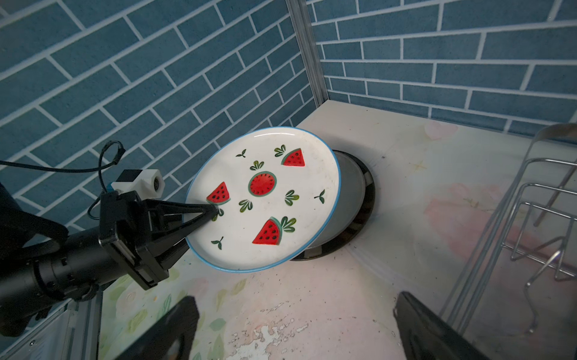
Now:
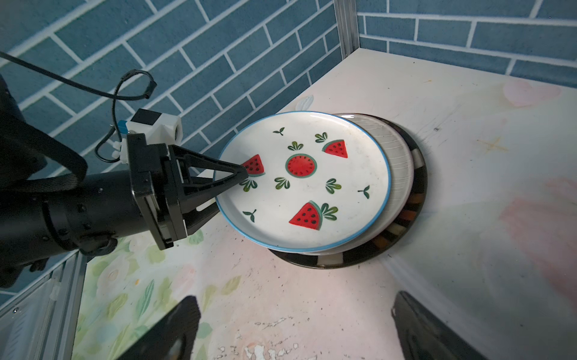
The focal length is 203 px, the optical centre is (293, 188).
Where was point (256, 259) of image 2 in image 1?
hidden
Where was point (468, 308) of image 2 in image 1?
[405, 273]
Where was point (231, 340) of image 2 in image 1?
[242, 326]
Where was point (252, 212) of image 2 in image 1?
moved
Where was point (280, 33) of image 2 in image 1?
[266, 93]
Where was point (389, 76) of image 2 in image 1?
[350, 120]
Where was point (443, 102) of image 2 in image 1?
[387, 138]
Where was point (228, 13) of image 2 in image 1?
[227, 83]
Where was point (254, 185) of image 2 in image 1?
moved
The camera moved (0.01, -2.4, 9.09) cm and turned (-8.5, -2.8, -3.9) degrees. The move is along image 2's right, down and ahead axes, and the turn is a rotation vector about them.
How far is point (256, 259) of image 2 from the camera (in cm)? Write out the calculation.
Same point in image 1: hidden, so can't triangulate
Estimated depth ≈ 26.9 cm
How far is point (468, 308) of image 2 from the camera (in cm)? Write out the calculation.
Same point in image 1: (405, 273)
Lens distortion: small, but non-square pixels can throw off triangulation
Estimated depth ≈ 17.3 cm
